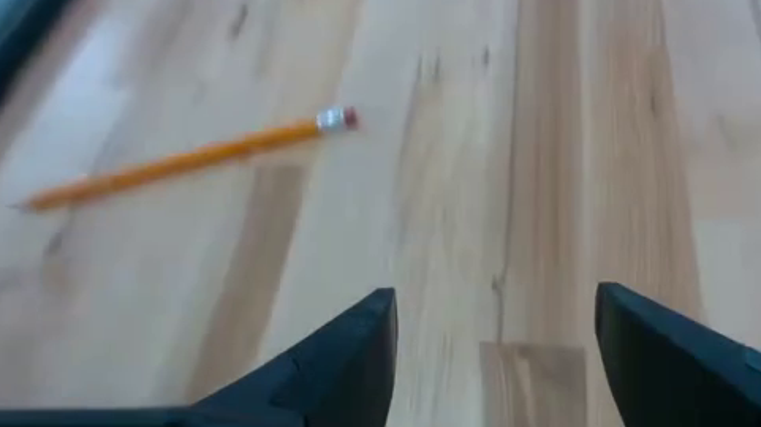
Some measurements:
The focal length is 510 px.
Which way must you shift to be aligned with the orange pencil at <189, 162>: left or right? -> Left.
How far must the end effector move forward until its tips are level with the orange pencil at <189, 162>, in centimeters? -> 16.4 centimetres.
